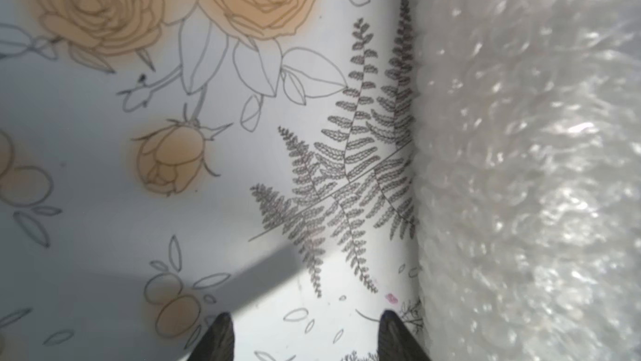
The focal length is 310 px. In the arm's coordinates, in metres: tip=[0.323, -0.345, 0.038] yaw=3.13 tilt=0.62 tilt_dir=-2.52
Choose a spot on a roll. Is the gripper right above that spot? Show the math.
Roll: at (567, 170)
Where the gripper would land: (279, 299)
Offset right in the image ~ 0.051 m
Offset up in the image ~ 0.047 m
Image right, in the arm's axes = (cos(yaw), sin(yaw)) = (cos(3.13), sin(3.13)) = (-1.000, 0.012)
Image up, in the arm's axes = (-sin(yaw), cos(yaw)) = (-0.012, -1.000)
Move = offset right * image right + offset up * image up = 0.051 * (-1.000, 0.012) + 0.047 * (-0.012, -1.000) = (-0.052, -0.046) m
Target = tip + move = (0.323, -0.345) + (-0.052, -0.046) = (0.271, -0.391) m
Distance to move = sqrt((-0.052)**2 + (-0.046)**2) = 0.069 m
Lined up (within 0.02 m)? 0.069 >= 0.02, so no
